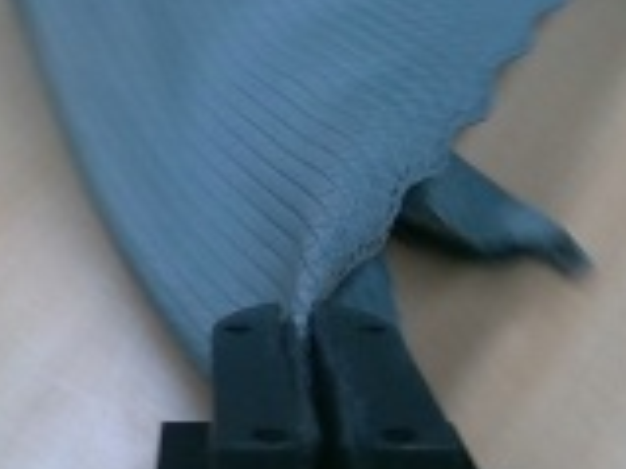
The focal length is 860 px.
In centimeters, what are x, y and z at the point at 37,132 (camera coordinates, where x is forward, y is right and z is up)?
(17.2, -5.6, 2.1)

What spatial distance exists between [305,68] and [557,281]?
0.056 meters

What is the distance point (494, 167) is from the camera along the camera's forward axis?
162 millimetres

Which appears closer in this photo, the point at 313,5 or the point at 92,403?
the point at 92,403

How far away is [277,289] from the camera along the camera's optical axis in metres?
0.123

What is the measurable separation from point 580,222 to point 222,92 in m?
0.066

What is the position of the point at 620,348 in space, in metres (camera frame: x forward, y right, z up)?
(0.140, 0.048, -0.018)

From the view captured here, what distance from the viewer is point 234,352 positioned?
93 mm

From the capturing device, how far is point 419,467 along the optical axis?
0.248ft

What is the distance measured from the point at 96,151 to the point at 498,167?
0.072 meters

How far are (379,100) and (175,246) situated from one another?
4.2 centimetres

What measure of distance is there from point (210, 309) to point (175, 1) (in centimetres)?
6.9

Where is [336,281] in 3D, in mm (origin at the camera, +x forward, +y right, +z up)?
(120, 3, -7)

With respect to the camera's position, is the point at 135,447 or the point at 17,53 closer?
the point at 135,447

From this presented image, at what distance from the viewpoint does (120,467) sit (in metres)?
0.129

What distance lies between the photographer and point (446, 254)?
148 mm

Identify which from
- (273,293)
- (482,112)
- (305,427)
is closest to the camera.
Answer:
(305,427)

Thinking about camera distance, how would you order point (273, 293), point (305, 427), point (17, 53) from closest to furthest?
point (305, 427) → point (273, 293) → point (17, 53)

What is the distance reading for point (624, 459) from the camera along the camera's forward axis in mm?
129

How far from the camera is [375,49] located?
6.37 inches

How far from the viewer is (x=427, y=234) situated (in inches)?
5.88

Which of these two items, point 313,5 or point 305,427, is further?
point 313,5

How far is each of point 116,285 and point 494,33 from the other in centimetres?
8.6
